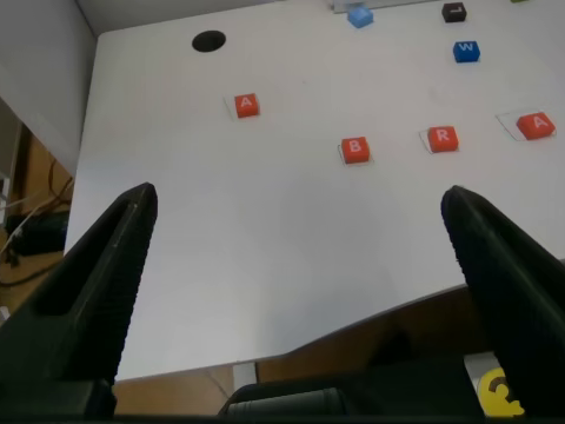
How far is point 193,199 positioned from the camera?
476 millimetres

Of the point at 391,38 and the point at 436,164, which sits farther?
the point at 391,38

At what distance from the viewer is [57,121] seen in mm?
488

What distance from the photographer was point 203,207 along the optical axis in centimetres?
46.9

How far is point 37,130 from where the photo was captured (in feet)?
1.543

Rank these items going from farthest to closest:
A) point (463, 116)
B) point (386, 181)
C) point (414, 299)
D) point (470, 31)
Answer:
point (470, 31)
point (463, 116)
point (386, 181)
point (414, 299)

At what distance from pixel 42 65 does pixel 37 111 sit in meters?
0.079

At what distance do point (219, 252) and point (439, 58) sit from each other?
1.446 ft

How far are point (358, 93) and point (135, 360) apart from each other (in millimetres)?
448

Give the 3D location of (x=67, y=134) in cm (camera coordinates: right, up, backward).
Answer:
(-29.7, 10.7, -51.1)

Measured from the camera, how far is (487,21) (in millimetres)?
615

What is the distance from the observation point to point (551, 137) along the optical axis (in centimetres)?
49.3

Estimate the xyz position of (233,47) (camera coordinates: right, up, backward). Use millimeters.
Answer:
(-81, 272, -624)

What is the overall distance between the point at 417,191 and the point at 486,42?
1.002 feet

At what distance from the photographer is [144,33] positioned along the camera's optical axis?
0.663 meters

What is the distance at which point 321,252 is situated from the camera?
0.429m

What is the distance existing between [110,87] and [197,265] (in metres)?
0.358

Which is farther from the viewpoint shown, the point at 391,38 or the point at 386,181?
the point at 391,38

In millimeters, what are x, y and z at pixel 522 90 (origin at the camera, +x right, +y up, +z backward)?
(333, 170, -537)

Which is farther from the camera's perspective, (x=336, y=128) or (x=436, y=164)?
(x=336, y=128)

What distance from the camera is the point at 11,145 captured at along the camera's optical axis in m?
1.372

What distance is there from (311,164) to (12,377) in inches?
17.64

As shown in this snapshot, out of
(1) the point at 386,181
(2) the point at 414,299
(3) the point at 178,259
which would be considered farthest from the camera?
(1) the point at 386,181
